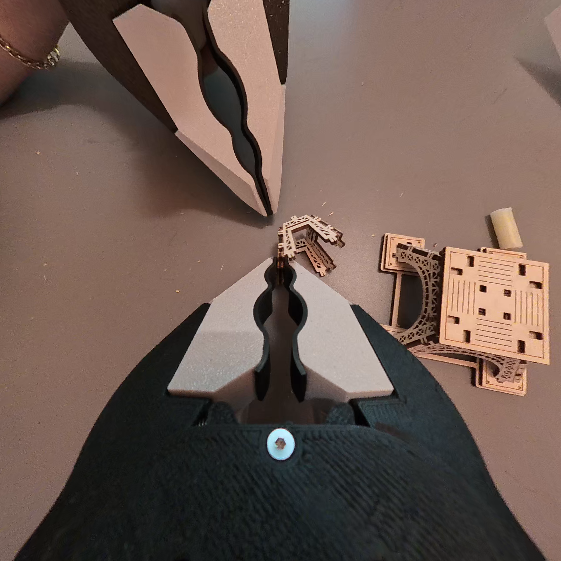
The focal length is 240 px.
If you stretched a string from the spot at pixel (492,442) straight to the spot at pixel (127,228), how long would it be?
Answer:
26.5 centimetres
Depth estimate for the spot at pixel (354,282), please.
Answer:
15.2 centimetres
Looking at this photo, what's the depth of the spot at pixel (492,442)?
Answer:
13.0 centimetres
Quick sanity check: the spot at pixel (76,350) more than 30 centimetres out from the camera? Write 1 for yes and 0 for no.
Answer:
0
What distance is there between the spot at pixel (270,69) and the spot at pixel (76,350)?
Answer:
20.2 centimetres
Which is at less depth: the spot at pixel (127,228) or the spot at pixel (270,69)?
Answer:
the spot at pixel (270,69)
